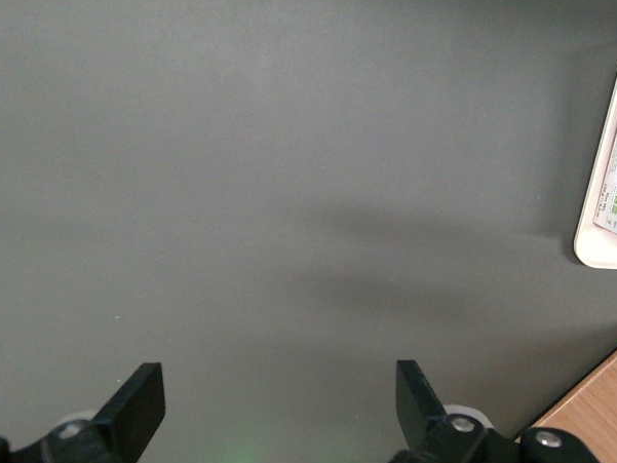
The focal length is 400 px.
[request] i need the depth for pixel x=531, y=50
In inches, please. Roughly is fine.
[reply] 18in
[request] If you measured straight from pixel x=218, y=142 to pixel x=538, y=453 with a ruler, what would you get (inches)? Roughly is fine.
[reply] 19in
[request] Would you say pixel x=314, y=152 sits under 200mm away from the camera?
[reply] Nope
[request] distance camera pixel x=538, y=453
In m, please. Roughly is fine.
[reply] 0.09m
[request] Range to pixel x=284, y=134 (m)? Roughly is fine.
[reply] 0.49m
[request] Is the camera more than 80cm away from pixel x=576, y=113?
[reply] Nope
